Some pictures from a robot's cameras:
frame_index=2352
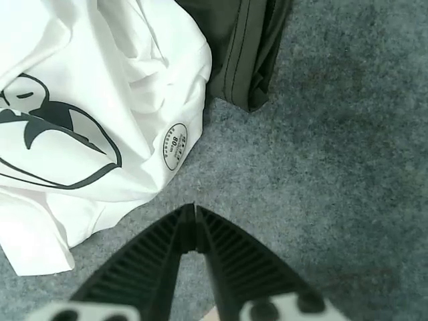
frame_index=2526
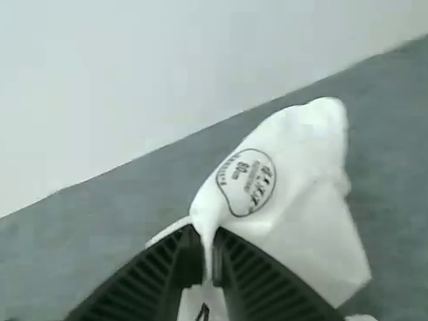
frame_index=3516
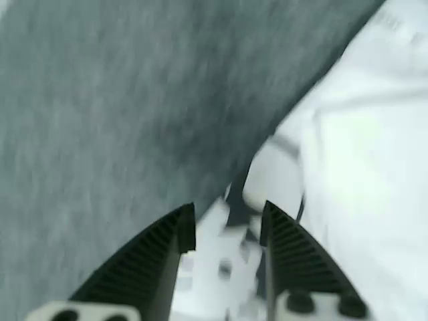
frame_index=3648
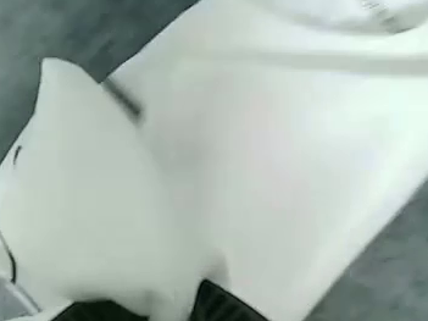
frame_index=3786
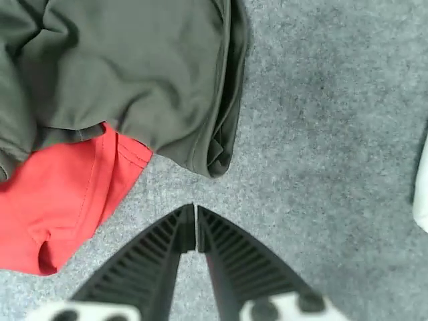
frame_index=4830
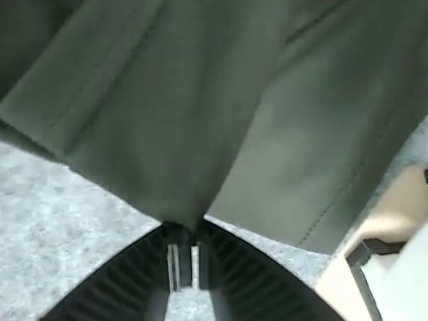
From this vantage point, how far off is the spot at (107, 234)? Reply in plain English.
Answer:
Depth: 18.0 cm.
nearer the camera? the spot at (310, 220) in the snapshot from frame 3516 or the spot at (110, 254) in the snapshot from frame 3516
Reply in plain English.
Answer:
Closer: the spot at (310, 220) in the snapshot from frame 3516
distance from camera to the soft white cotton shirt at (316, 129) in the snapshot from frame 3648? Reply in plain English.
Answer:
It's about 20.7 cm away.
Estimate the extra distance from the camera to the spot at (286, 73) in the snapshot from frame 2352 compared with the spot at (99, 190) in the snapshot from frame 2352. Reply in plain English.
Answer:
Just about 4.8 cm.
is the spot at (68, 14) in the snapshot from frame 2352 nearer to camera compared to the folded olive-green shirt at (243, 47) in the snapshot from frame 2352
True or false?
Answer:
true
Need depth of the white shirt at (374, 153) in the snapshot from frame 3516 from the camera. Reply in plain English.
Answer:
Somewhere near 16.6 cm.
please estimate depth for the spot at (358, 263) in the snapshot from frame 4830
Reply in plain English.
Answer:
About 22.3 cm from the camera.
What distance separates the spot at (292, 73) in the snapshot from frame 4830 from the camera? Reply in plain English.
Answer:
16.1 cm from the camera.
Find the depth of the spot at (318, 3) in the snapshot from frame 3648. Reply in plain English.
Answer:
Roughly 20.2 cm.
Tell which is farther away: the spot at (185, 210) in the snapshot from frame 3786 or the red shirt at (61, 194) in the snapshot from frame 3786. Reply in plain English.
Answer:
It would be the red shirt at (61, 194) in the snapshot from frame 3786.
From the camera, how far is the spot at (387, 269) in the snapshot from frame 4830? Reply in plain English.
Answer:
Maybe 21.8 cm.
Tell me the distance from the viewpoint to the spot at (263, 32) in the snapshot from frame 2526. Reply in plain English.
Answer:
Somewhere near 44.2 cm.
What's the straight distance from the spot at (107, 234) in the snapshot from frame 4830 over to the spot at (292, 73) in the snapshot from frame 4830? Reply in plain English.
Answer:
I get 9.3 cm.
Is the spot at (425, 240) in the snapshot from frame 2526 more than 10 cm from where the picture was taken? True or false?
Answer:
true
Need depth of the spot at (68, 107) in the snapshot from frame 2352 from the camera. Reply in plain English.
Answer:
The camera is 20.9 cm from the spot at (68, 107) in the snapshot from frame 2352.
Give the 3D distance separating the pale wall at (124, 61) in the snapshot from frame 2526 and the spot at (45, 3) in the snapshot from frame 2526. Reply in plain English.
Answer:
That's roughly 8.7 cm.
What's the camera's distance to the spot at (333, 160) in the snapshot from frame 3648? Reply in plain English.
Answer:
It's about 20.8 cm away.
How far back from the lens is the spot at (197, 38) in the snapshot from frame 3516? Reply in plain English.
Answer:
Looks like 20.8 cm.
